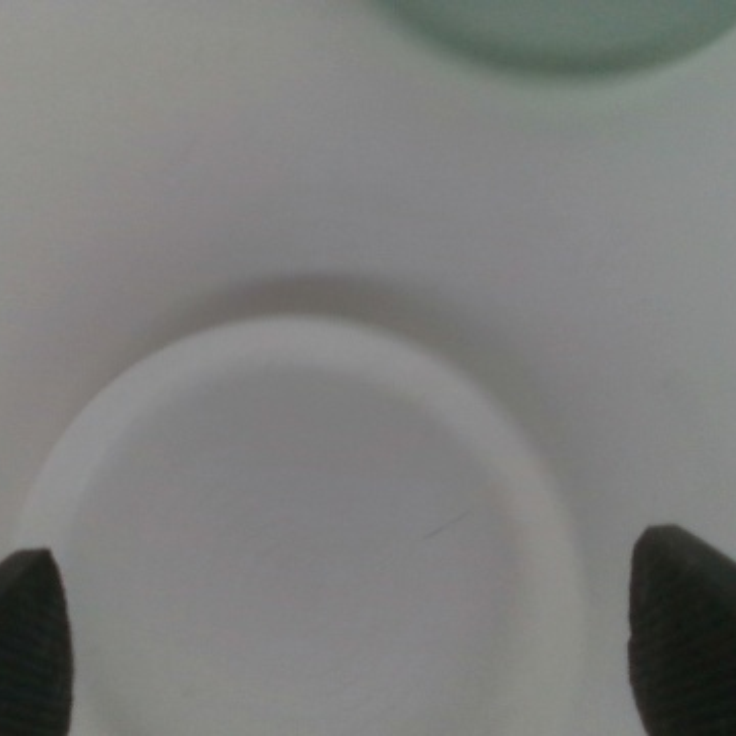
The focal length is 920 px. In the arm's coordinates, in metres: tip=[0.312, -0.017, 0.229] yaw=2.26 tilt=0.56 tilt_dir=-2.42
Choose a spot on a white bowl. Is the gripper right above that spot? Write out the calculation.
White bowl: pixel (309, 534)
Where the gripper would land: (363, 559)
Gap right in the picture ≈ -0.018 m
Gap up in the picture ≈ 0.008 m
Picture right, in the arm's axes = (cos(yaw), sin(yaw)) = (cos(2.26), sin(2.26)) = (-0.636, 0.772)
Picture up, in the arm's axes = (-sin(yaw), cos(yaw)) = (-0.772, -0.636)
Move = gap right × picture right + gap up × picture up = -0.018 × (-0.636, 0.772) + 0.008 × (-0.772, -0.636) = (0.005, -0.019) m
Goal = tip + move = (0.312, -0.017) + (0.005, -0.019) = (0.317, -0.036) m
Length of the move = √(0.005² + (-0.019)²) = 0.01965 m
Lined up (within 0.02 m)? 0.01965 < 0.02, so yes
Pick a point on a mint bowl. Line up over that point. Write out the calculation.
Mint bowl: pixel (561, 31)
Where the gripper would land: (363, 559)
Gap right in the picture ≈ 0.081 m
Gap up in the picture ≈ 0.188 m
Picture right, in the arm's axes = (cos(yaw), sin(yaw)) = (cos(2.26), sin(2.26)) = (-0.636, 0.772)
Picture up, in the arm's axes = (-sin(yaw), cos(yaw)) = (-0.772, -0.636)
Move = gap right × picture right + gap up × picture up = 0.081 × (-0.636, 0.772) + 0.188 × (-0.772, -0.636) = (-0.197, -0.057) m
Goal = tip + move = (0.312, -0.017) + (-0.197, -0.057) = (0.115, -0.074) m
Length of the move = √((-0.197)² + (-0.057)²) = 0.205 m
Lined up before moving (within 0.02 m)? 0.205 ≥ 0.02, so no
